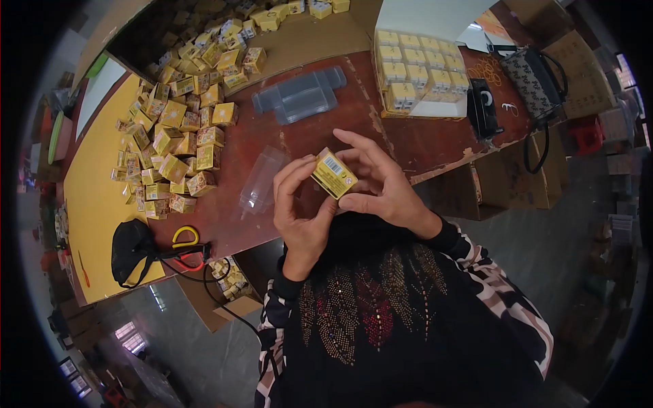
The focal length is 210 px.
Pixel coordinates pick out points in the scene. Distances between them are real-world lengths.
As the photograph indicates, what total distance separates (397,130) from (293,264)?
0.332 meters

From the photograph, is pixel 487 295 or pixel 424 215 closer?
pixel 487 295

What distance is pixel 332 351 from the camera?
19.7 cm

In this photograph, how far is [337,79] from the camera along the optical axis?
386mm

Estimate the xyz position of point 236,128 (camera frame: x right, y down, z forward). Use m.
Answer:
(-0.219, -0.165, 0.398)

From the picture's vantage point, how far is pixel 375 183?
0.996 ft

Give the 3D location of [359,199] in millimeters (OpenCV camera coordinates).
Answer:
(25, -5, 240)

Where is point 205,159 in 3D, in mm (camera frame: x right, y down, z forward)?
(-272, -93, 363)

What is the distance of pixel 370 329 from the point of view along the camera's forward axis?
0.207 m

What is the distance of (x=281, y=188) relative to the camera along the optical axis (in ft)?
0.747

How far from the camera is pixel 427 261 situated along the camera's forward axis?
247mm

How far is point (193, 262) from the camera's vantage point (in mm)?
403

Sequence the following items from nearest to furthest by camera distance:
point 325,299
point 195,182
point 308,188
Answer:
point 325,299 < point 308,188 < point 195,182

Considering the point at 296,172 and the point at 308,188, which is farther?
the point at 308,188

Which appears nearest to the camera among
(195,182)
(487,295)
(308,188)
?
(487,295)

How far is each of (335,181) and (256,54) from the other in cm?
35.5

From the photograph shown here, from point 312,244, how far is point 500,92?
667 millimetres

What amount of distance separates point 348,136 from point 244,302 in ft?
2.819

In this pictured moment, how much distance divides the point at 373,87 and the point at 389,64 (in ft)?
0.283

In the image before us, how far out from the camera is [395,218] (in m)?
0.247

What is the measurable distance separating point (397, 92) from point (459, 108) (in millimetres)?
202

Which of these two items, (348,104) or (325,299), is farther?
(348,104)

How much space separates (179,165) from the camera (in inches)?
12.39
